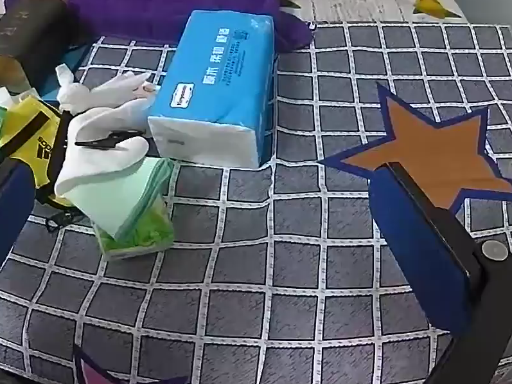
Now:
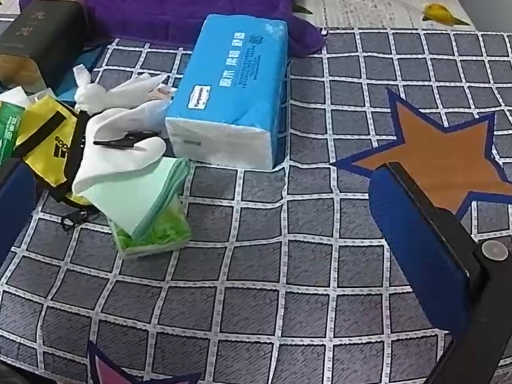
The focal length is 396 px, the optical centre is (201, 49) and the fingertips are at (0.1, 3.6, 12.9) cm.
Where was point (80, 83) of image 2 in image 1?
[63, 82]
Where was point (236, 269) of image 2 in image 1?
[221, 271]
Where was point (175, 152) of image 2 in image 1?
[159, 152]
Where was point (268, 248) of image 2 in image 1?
[254, 249]
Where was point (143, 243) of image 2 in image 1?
[126, 245]
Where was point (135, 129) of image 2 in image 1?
[119, 129]
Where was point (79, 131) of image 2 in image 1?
[62, 131]
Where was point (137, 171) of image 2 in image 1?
[119, 171]
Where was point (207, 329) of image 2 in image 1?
[192, 332]
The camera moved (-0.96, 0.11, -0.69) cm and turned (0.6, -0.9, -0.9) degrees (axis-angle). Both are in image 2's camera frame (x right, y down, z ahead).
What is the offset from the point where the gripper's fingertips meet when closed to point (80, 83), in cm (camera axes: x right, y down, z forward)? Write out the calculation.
In image 1: (63, 82)
Lens distortion: too large to triangulate
Estimated depth ≈ 34.7 cm
Right of the camera ≈ -11.0 cm
Down from the camera ≈ 3.1 cm
From the fingertips = (right, down, depth) − fingertips = (-11.0, 3.1, 34.7) − (0.1, 3.6, 12.9) = (-11.1, -0.5, 21.8) cm
Between the fingers? no
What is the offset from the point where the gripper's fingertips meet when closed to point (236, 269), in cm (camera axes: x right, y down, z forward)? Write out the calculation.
In image 1: (221, 271)
Lens distortion: too large to triangulate
Estimated depth ≈ 25.0 cm
Right of the camera ≈ 2.5 cm
Down from the camera ≈ 15.7 cm
From the fingertips = (right, down, depth) − fingertips = (2.5, 15.7, 25.0) − (0.1, 3.6, 12.9) = (2.4, 12.1, 12.1) cm
Between the fingers? no
